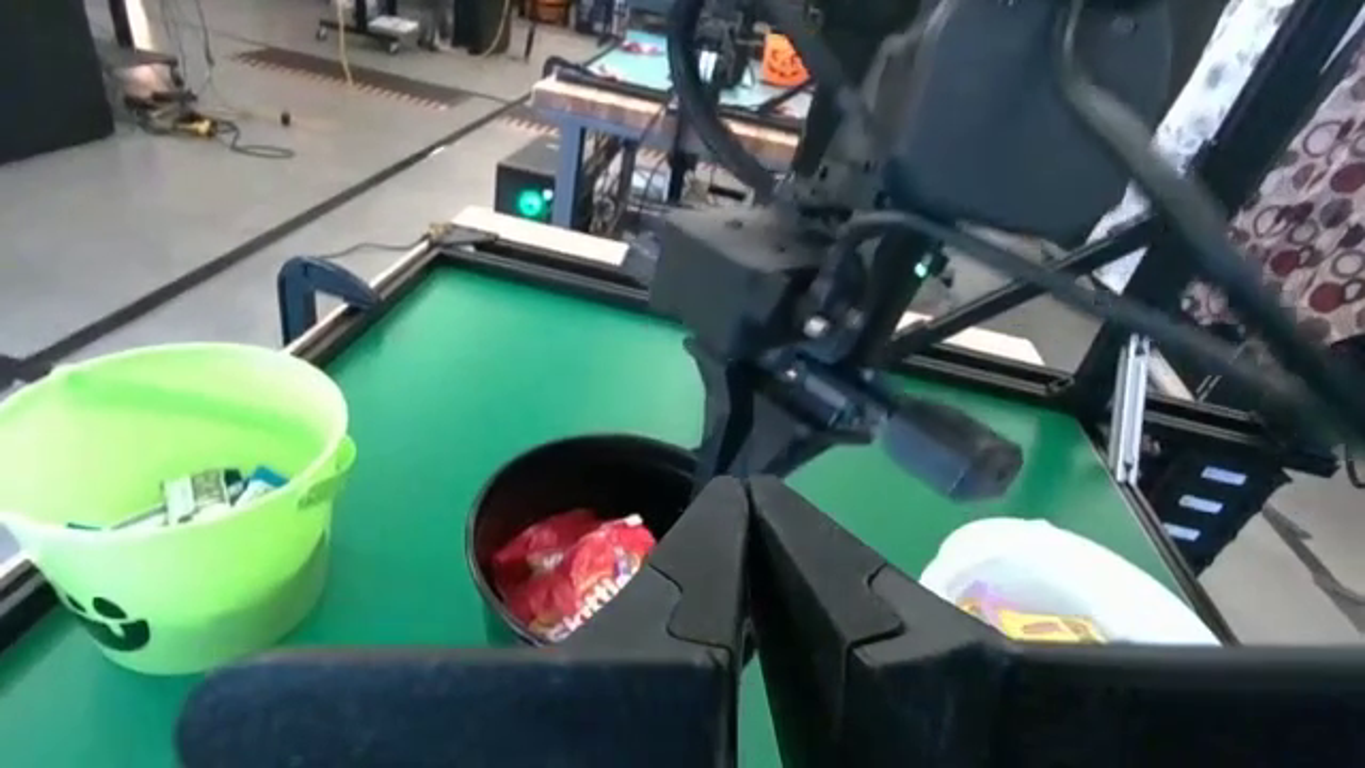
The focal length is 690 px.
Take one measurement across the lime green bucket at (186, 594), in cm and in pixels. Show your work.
True size ≈ 16.8 cm
Edge pixels: (177, 346), (177, 673)
Size in the image = 673 - 346 = 327 px
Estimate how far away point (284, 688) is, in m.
0.035
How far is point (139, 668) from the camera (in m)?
0.335
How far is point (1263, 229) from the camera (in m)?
2.617
